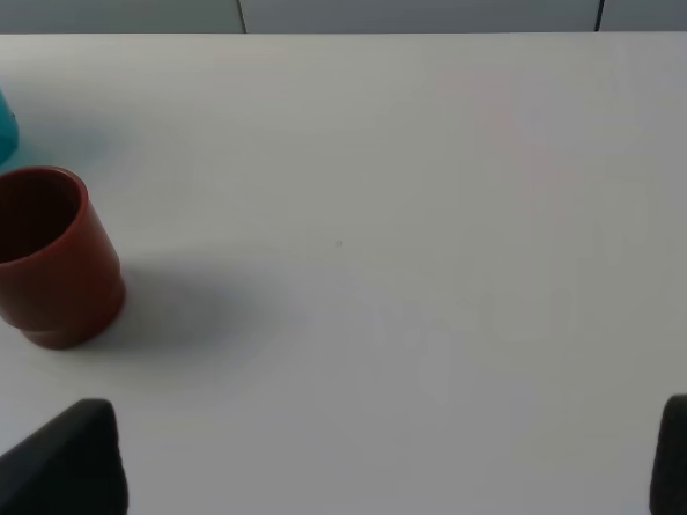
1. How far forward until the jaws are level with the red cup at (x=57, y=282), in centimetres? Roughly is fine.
Approx. 23 cm.
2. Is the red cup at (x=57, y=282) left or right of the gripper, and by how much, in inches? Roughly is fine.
Best guess: 6 in to the left.
